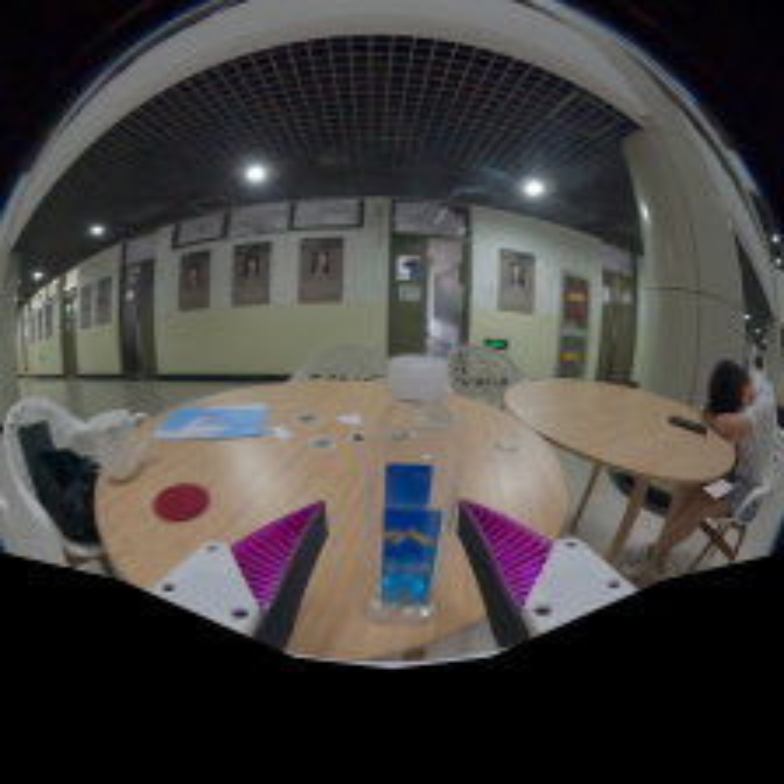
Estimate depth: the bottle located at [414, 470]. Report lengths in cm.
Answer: 17.0 cm
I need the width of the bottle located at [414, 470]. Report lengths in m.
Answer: 0.050 m
